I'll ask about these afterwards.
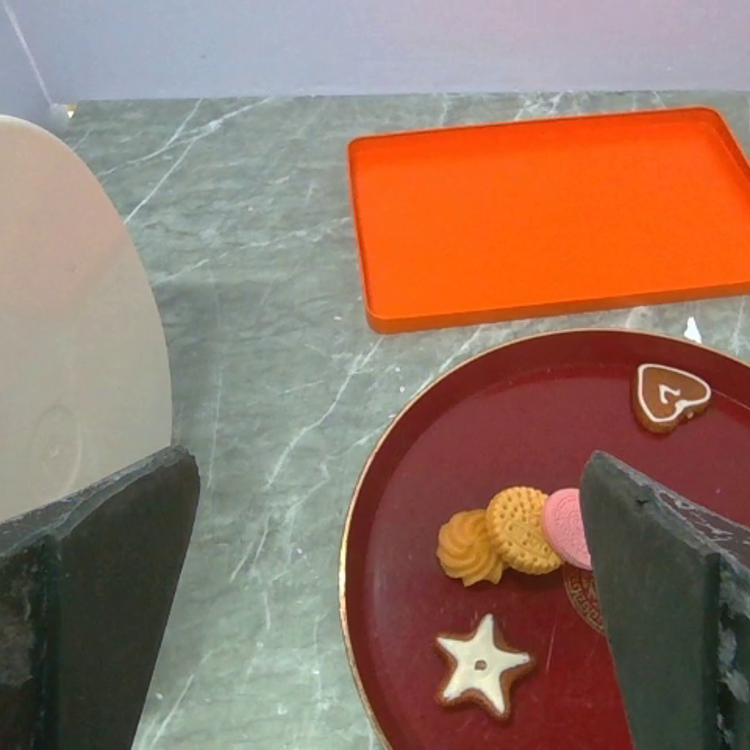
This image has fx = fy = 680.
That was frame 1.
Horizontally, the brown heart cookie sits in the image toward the right.
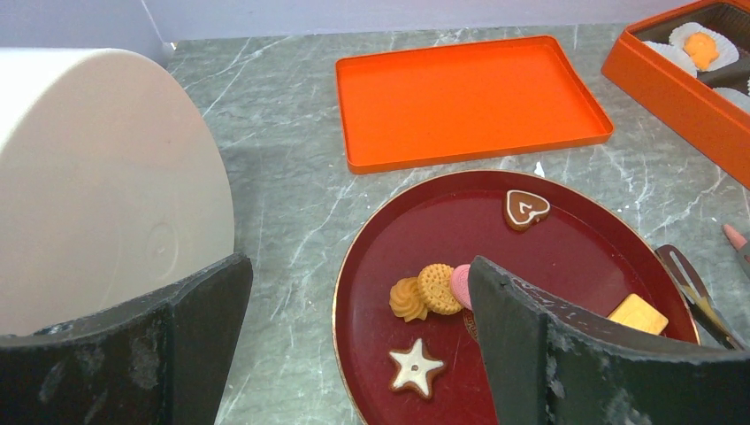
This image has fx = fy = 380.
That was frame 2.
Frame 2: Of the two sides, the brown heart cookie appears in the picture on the right.
